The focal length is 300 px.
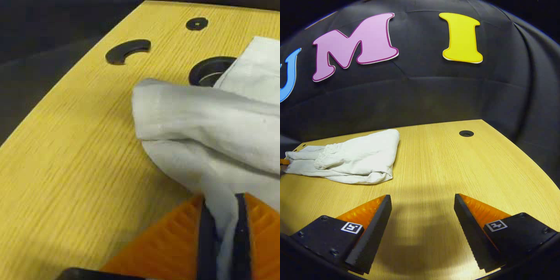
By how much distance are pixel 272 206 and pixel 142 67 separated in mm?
155

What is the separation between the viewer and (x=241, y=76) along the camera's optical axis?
19.8cm

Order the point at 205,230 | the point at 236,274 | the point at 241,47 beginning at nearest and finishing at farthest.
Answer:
the point at 236,274
the point at 205,230
the point at 241,47

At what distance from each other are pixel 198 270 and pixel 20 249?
10.8 centimetres

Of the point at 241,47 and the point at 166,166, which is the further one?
the point at 241,47

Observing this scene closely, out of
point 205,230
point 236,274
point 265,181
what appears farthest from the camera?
point 265,181

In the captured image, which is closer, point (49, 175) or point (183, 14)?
point (49, 175)

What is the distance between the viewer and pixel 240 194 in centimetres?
13.4

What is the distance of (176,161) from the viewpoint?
0.161 meters

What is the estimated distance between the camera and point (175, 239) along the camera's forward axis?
0.110 meters

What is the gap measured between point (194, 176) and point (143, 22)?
0.209 m

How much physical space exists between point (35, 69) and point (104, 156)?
0.247 meters

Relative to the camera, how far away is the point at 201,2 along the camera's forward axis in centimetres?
27.5

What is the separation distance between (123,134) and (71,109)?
0.161 feet

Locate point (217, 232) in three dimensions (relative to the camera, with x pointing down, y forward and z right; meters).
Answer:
(0.044, 0.114, 0.029)

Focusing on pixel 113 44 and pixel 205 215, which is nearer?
pixel 205 215

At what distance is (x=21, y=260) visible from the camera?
0.472 ft

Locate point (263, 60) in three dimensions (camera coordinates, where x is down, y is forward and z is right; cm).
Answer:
(-6.9, 20.4, 9.4)

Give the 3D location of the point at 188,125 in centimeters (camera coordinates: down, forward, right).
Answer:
(-0.9, 15.6, 2.6)

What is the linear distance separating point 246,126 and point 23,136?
0.151 m

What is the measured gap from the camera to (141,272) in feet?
0.300

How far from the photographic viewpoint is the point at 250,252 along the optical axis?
9.5 centimetres

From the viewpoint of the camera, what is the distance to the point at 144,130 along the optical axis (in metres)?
0.168
